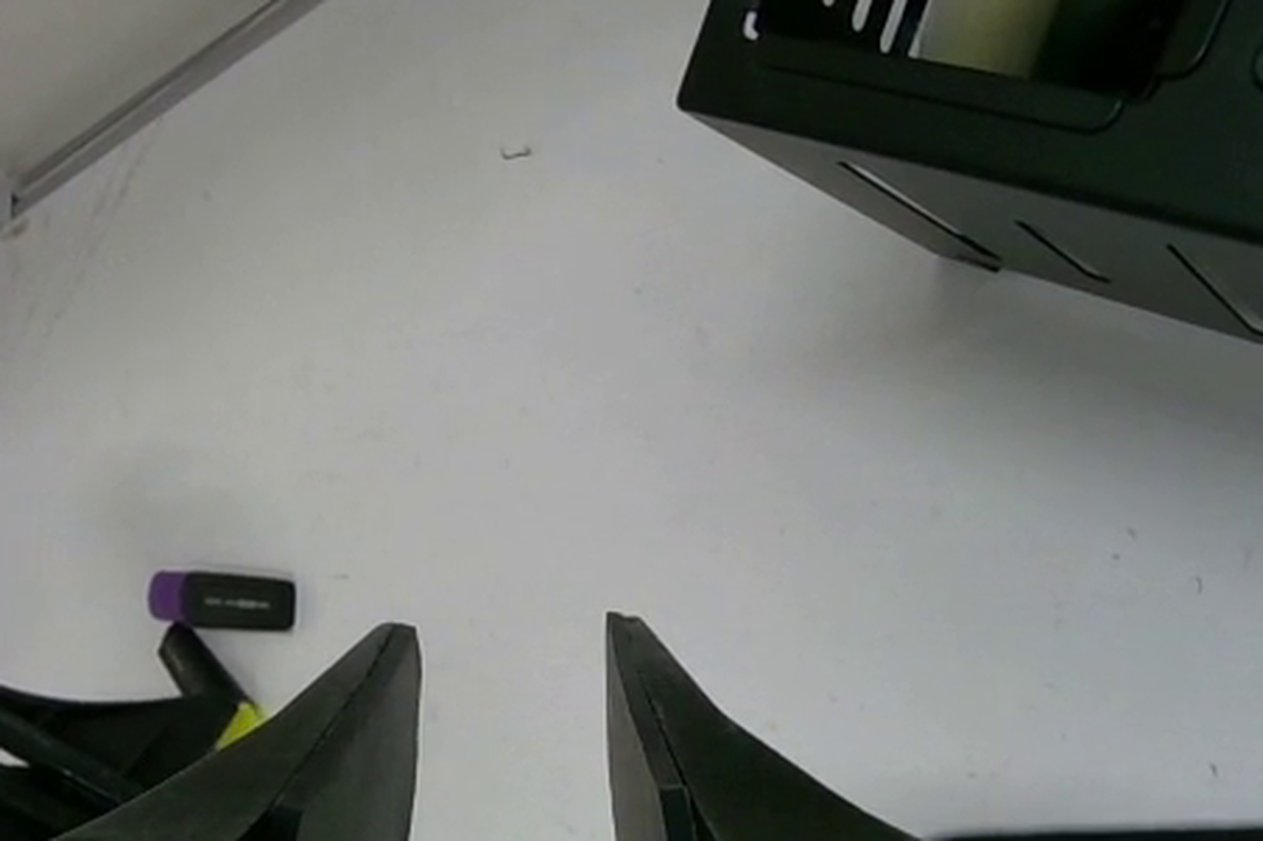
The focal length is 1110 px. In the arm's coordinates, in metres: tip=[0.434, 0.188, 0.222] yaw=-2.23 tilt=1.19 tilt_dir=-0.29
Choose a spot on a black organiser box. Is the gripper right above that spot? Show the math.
Black organiser box: at (1236, 183)
Going straight down, the gripper lands at: (1028, 662)
Gap right in the image ≈ 0.080 m
Gap up in the image ≈ 0.060 m
Image right, in the arm's axes = (cos(yaw), sin(yaw)) = (cos(-2.23), sin(-2.23)) = (-0.612, -0.790)
Image up, in the arm's axes = (-sin(yaw), cos(yaw)) = (0.790, -0.612)
Move = gap right × image right + gap up × image up = 0.080 × (-0.612, -0.790) + 0.060 × (0.790, -0.612) = (-0.002, -0.100) m
Target = tip + move = (0.434, 0.188) + (-0.002, -0.100) = (0.432, 0.088) m
Distance to move = √((-0.002)² + (-0.100)²) = 0.100 m
Lined up (within 0.02 m)? 0.100 ≥ 0.02, so no
